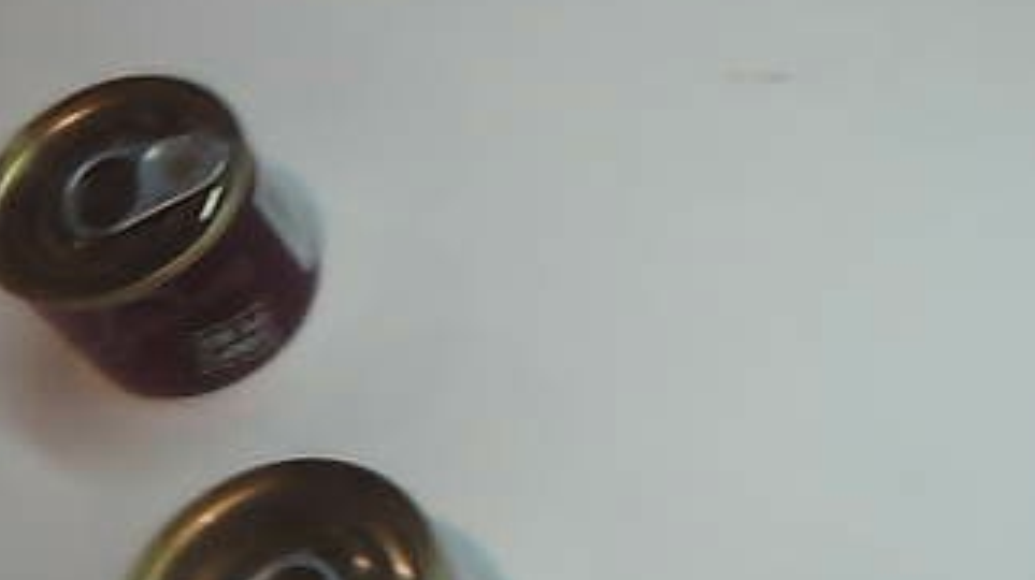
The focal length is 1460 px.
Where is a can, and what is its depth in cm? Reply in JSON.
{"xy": [127, 211], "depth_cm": 27.8}
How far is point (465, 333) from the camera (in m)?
0.30
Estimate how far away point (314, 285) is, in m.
0.31
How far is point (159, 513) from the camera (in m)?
0.29
